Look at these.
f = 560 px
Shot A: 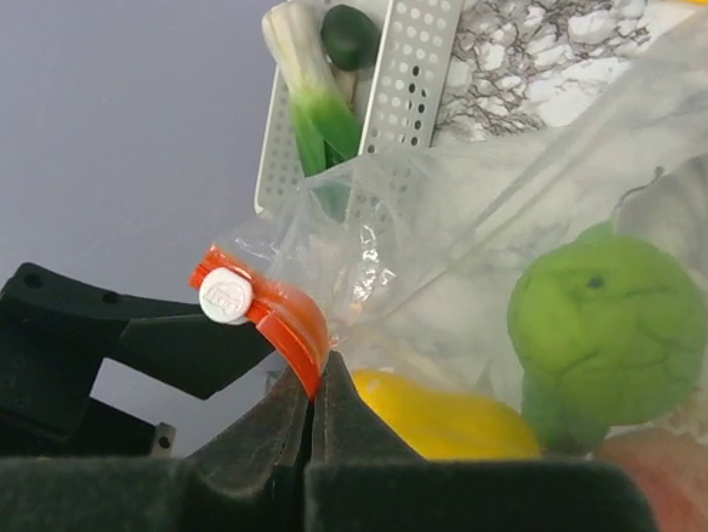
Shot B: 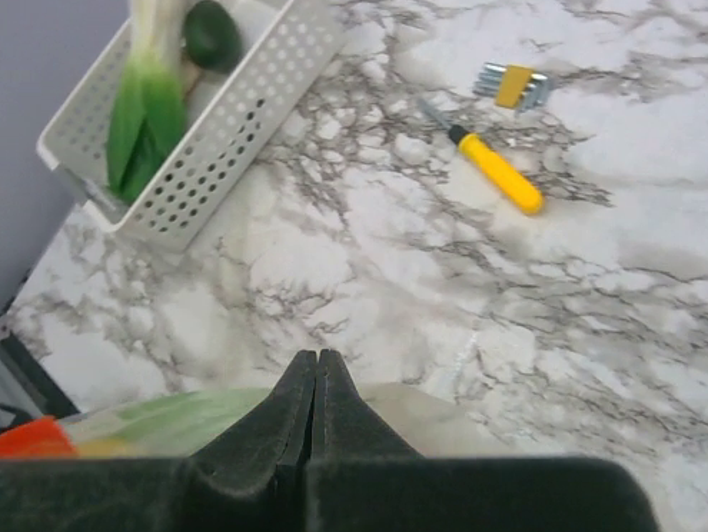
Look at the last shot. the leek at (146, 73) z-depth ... 559 millimetres.
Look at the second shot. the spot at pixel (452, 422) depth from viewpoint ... 378 millimetres.
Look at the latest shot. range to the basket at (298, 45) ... 516 millimetres.
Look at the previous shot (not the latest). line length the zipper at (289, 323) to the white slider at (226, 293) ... 17 millimetres.
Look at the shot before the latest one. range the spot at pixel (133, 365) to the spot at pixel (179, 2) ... 559 millimetres.
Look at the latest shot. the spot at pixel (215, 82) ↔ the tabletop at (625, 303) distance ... 471 millimetres.
